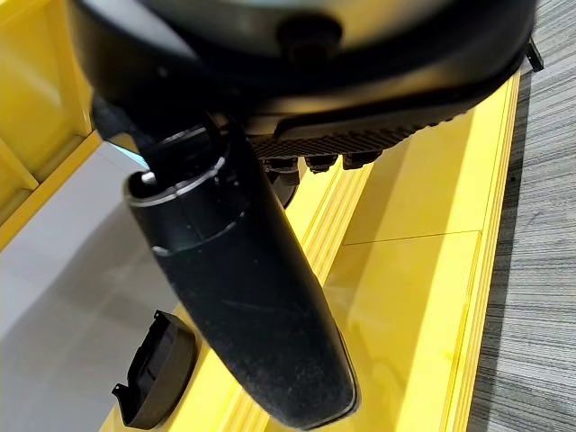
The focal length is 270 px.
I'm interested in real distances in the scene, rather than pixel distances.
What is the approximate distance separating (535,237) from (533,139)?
0.364 metres

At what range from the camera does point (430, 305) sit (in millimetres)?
558

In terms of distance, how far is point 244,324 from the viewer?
0.202 feet

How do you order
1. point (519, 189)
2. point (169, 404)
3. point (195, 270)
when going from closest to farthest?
point (195, 270) < point (169, 404) < point (519, 189)

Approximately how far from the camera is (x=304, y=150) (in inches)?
2.91

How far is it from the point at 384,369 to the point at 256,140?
2.016 ft

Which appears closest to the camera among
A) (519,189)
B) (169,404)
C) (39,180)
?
(169,404)

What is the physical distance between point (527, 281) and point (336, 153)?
87.1 centimetres

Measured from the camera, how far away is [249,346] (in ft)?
0.209

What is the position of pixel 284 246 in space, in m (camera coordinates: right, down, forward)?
(0.000, 0.005, 0.062)

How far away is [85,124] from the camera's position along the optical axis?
47.1cm

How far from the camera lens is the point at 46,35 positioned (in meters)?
0.287

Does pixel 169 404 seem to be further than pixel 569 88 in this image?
No

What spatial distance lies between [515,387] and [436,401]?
29.6 cm

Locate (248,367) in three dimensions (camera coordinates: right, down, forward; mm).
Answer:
(-9, 35, 66)

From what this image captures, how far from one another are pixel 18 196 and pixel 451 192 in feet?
2.950

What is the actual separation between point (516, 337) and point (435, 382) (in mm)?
334

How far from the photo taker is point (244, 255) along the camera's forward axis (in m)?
0.057

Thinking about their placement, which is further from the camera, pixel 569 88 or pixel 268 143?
pixel 569 88

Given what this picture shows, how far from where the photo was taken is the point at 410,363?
521mm

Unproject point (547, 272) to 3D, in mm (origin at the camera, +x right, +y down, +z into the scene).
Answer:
(642, 121, 662)

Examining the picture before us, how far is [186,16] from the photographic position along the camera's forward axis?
0.146ft

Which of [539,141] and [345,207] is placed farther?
[539,141]
